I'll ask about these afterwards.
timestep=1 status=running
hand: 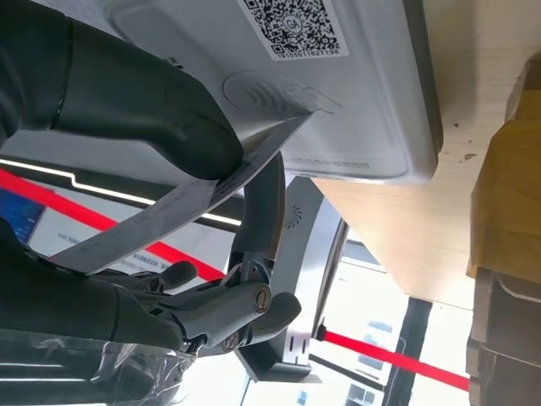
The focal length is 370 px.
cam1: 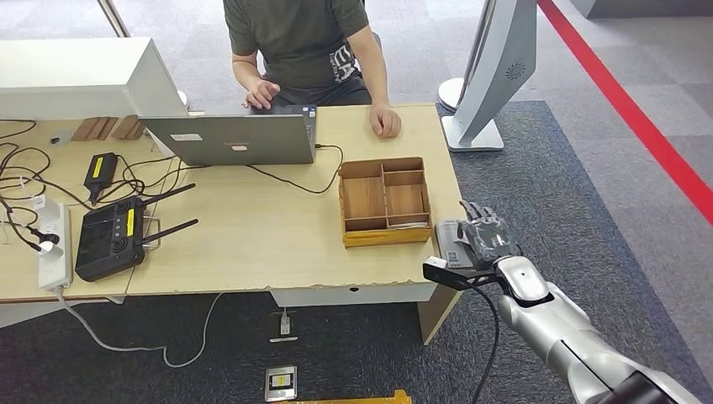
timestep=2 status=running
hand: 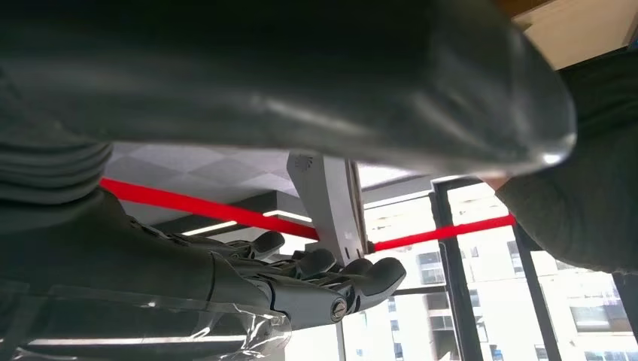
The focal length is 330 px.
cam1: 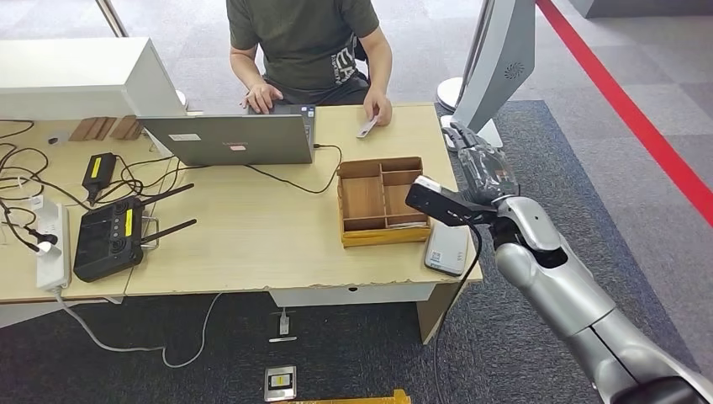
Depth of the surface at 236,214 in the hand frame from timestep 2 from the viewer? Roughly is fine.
98 centimeters.
